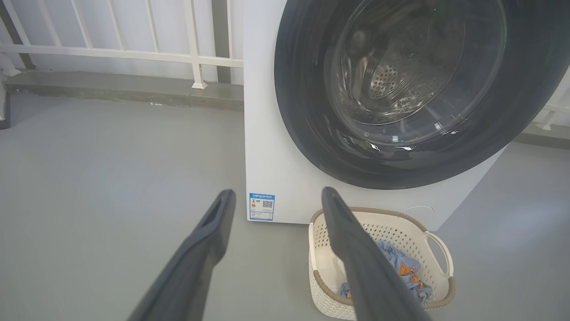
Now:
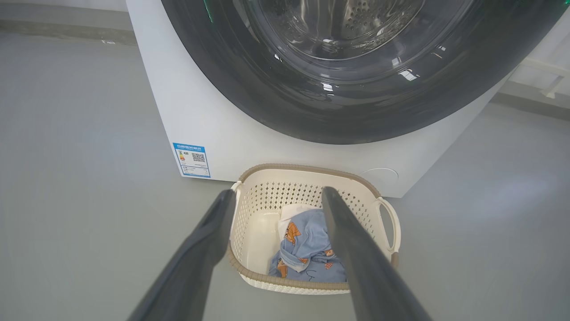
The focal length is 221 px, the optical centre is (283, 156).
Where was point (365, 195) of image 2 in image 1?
[412, 230]
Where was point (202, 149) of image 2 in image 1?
[272, 197]
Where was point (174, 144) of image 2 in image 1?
[250, 194]
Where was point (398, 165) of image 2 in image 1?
[434, 203]
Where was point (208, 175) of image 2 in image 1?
[271, 219]
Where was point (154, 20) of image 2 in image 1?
[263, 107]
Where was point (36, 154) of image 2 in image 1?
[115, 206]
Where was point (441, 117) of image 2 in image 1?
[470, 165]
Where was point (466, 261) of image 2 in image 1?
[504, 285]
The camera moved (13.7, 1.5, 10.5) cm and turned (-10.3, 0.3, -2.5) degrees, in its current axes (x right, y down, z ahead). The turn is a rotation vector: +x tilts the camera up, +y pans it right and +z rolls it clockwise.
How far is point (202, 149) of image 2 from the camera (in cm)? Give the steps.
Match in image 1: (272, 197)
Lens distortion: small
Without the rotation = (272, 197) rotated by (10.3, -0.3, 2.5) degrees = (270, 156)
Shift in x = 270 - 202 = 68 px
Pixels from centre = 270 - 283 = -13 px
Depth = (focal length * move right - pixels from centre * move ahead) / shift = (221 * 13.7 - (-13) * 10.5) / 68 = (3027.7 - (-136.5)) / 68 = 3164.2 / 68 = 46.5 cm
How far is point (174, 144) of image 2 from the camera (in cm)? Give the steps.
Match in image 1: (250, 194)
Lens distortion: small
Without the rotation = (250, 194) rotated by (10.3, -0.3, 2.5) degrees = (249, 152)
Shift in x = 249 - 174 = 75 px
Pixels from centre = 249 - 283 = -34 px
Depth = (focal length * move right - pixels from centre * move ahead) / shift = (221 * 13.7 - (-34) * 10.5) / 75 = (3027.7 - (-357)) / 75 = 3384.7 / 75 = 45.1 cm
